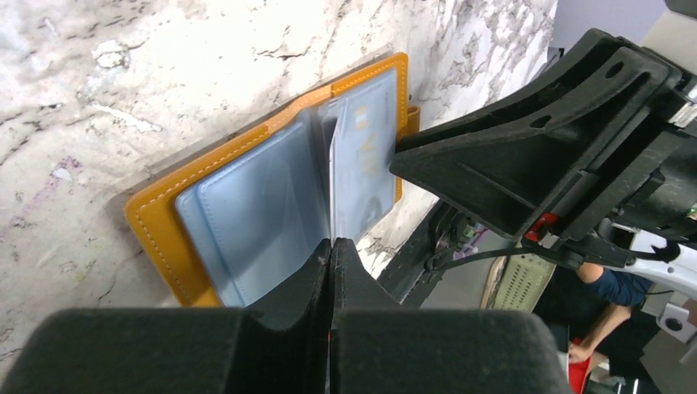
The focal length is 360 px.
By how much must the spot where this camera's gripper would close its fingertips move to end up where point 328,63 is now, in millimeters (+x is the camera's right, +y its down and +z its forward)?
(-4, -82, 14)

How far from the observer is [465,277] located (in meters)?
0.538

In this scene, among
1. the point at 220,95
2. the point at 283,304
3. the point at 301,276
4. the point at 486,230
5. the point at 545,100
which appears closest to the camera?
the point at 283,304

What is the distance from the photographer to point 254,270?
0.154m

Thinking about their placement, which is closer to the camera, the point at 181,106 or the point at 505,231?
the point at 181,106

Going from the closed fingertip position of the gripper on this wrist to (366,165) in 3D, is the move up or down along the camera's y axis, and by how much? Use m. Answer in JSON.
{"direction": "up", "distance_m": 0.038}

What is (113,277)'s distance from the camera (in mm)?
116

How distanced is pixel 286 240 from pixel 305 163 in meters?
0.037

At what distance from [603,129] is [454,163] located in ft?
0.225

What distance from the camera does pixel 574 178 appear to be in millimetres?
170

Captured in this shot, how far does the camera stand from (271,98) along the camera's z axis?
0.473 ft

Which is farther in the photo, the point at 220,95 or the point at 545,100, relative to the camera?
the point at 545,100

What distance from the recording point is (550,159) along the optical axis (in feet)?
0.576

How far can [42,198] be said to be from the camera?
0.309 ft

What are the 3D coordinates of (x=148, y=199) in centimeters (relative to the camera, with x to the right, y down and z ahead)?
(-6.2, -0.1, 10.9)

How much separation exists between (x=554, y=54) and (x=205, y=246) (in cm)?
60.6

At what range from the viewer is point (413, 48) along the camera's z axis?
21.7 cm

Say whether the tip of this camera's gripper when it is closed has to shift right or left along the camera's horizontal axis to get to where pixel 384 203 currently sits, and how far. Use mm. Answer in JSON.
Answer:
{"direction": "right", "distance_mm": 28}

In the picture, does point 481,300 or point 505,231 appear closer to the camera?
point 505,231

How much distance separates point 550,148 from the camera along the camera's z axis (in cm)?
17.3

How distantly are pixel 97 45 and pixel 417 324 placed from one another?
0.108 m

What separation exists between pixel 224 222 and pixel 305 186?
1.76 inches

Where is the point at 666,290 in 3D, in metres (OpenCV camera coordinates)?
(0.589, 0.167, 0.659)

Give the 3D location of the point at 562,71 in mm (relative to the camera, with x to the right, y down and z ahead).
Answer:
(109, -67, 182)

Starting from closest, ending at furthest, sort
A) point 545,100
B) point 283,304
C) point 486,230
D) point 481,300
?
1. point 283,304
2. point 545,100
3. point 486,230
4. point 481,300

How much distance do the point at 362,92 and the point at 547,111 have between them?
8.9 cm

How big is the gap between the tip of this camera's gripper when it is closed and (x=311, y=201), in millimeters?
32
